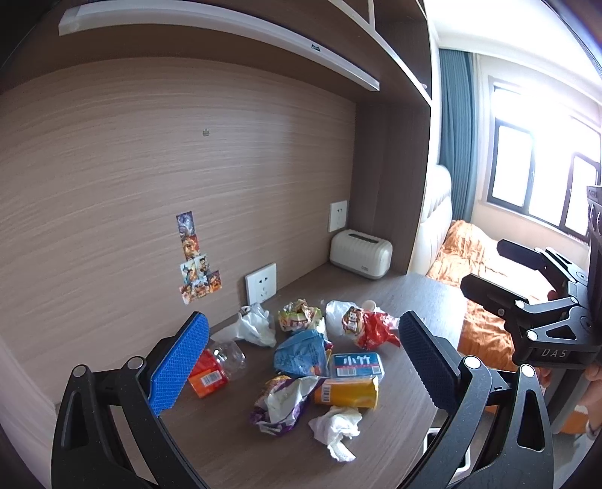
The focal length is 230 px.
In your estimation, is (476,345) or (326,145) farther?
(476,345)

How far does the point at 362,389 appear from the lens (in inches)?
10.77

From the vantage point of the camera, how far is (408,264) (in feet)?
2.125

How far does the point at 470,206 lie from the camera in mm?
1989

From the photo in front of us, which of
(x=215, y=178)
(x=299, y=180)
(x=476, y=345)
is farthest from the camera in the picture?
(x=476, y=345)

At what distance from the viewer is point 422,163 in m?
0.529

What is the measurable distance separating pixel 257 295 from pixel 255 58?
470mm

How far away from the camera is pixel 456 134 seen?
5.865 feet

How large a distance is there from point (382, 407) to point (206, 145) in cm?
49.6

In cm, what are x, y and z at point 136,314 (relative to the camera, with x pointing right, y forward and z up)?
(-27.2, 30.0, -10.3)

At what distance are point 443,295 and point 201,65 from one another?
2.479 feet

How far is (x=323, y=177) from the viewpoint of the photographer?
573 millimetres

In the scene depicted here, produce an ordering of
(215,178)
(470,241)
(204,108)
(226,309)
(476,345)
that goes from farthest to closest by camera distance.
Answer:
(470,241) > (476,345) > (226,309) > (215,178) > (204,108)

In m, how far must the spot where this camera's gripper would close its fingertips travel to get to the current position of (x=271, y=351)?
0.309

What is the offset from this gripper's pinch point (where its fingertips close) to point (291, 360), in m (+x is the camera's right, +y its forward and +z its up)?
(-0.015, 0.177, -0.121)

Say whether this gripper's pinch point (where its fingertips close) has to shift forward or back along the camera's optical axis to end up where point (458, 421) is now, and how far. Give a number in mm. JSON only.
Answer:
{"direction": "back", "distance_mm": 90}

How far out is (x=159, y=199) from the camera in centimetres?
28.8

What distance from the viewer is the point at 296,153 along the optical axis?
47.5 cm

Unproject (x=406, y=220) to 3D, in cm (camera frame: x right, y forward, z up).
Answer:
(30.0, 61.5, 9.1)

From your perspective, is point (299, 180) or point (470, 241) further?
point (470, 241)

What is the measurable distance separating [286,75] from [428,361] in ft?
1.643

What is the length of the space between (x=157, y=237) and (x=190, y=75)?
0.258 metres

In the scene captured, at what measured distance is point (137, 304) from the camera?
0.299 m

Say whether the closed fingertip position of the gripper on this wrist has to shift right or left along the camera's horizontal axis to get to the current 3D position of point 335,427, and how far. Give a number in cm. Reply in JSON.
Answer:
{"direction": "right", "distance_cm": 4.2}

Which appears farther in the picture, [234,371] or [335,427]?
[234,371]

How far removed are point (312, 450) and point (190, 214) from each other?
1.294 ft

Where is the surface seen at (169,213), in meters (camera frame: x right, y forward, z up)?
(-0.201, 0.308, 0.058)
